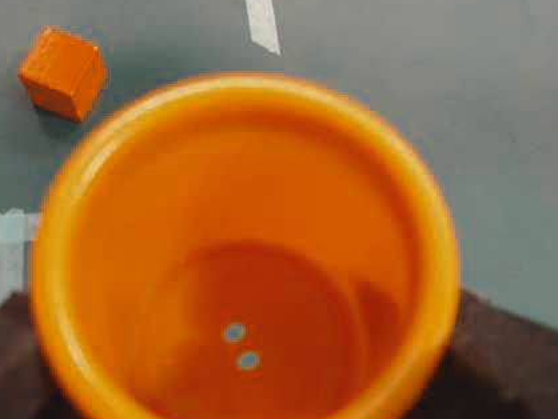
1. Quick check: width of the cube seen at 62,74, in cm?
3.3 cm
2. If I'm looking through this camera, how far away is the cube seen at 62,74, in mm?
343 mm
